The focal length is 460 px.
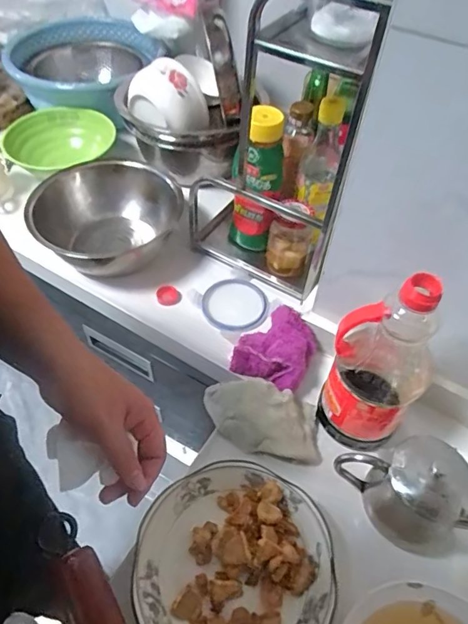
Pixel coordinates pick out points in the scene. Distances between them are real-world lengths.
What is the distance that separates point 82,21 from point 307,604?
1253 mm

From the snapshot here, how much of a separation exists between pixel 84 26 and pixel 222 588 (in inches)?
47.37

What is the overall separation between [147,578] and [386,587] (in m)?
0.24

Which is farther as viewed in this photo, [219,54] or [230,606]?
[219,54]

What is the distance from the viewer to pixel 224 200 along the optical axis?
2.845 ft

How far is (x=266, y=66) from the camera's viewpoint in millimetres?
859

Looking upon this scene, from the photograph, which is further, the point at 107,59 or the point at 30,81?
the point at 107,59

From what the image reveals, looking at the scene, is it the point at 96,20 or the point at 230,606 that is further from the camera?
the point at 96,20

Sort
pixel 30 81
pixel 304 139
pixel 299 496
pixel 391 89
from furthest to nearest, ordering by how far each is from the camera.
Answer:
1. pixel 30 81
2. pixel 304 139
3. pixel 299 496
4. pixel 391 89

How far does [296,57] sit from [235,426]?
0.42 m

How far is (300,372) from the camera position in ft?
1.98

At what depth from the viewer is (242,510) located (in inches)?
19.88

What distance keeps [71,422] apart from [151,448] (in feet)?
0.23

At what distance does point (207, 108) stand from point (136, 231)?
0.812ft

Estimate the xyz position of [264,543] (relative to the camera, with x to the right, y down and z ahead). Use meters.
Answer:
(0.031, 0.234, 0.469)

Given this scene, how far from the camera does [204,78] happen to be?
911mm

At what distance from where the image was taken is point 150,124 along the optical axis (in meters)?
0.80

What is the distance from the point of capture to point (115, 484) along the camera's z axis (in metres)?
0.39

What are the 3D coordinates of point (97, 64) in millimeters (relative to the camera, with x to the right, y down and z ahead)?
(-323, -584, 1096)

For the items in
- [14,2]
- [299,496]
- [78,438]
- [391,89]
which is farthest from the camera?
[14,2]

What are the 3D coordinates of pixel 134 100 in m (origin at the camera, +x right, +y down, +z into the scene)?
(-0.174, -0.369, 0.811)

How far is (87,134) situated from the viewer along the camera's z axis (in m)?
0.93

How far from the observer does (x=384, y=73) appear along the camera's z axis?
16.82 inches
